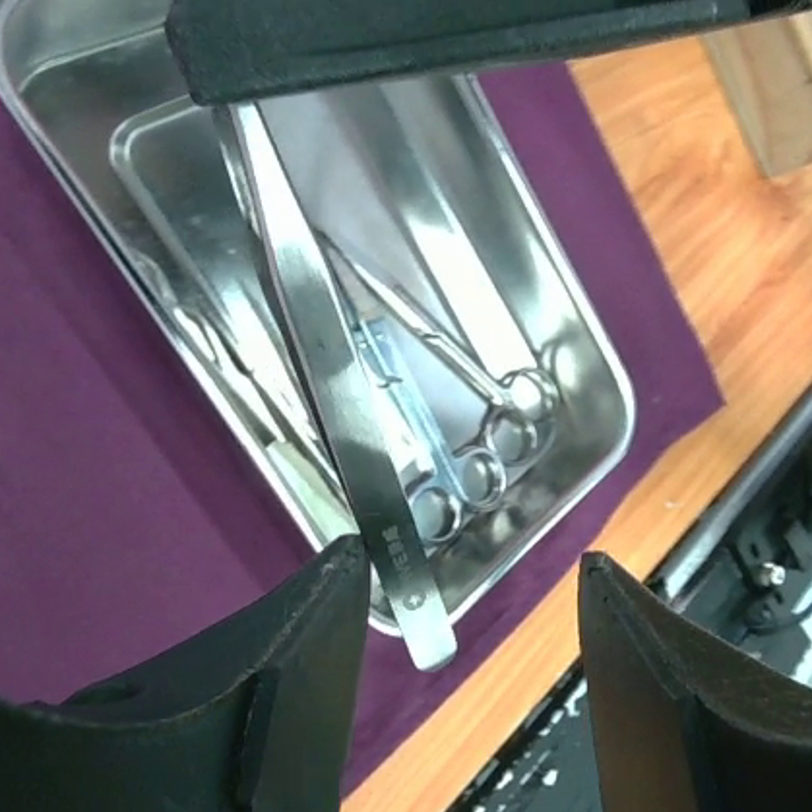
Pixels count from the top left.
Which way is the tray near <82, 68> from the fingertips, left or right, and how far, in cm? Left: 13.7 cm
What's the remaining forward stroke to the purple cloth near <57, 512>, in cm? 5.9 cm
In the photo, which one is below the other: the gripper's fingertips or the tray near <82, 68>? The gripper's fingertips
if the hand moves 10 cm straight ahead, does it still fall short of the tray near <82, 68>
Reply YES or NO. YES
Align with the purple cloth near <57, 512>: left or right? Left
